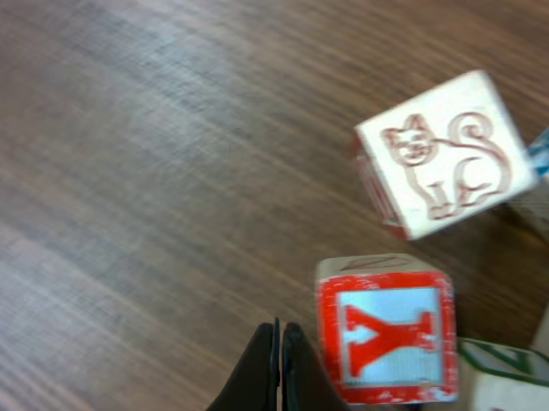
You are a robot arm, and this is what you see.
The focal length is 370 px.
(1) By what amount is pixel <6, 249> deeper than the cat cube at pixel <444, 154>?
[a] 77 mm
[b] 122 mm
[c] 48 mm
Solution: c
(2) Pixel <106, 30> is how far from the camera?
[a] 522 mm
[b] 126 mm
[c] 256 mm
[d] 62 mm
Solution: b
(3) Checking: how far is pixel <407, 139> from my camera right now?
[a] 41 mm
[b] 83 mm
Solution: b
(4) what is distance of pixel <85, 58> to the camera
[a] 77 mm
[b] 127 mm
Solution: b
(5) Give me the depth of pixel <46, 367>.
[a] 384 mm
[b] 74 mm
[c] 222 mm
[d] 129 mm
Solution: d
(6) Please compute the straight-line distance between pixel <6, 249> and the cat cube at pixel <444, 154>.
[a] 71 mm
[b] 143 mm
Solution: b
